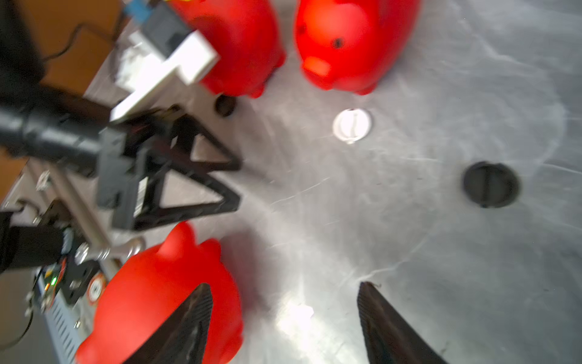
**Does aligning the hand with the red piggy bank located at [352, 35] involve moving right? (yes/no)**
yes

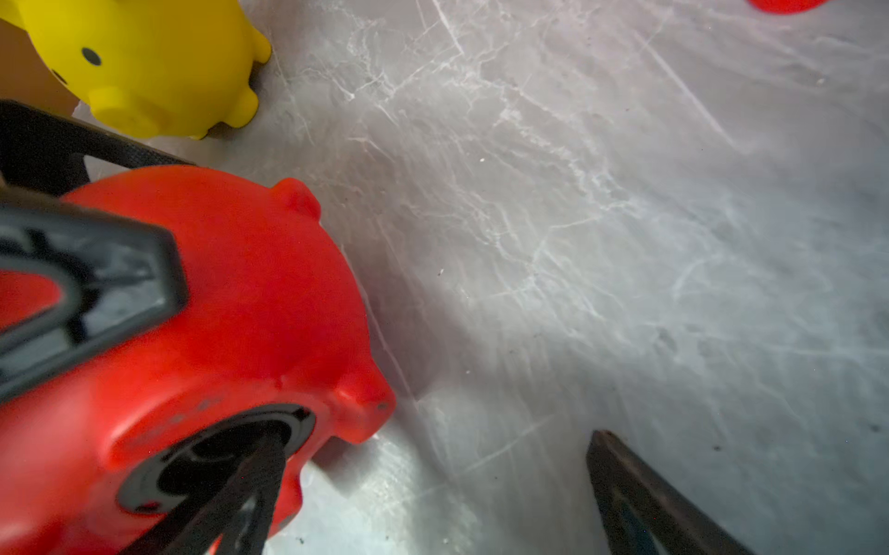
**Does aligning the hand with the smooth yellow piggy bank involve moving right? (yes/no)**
no

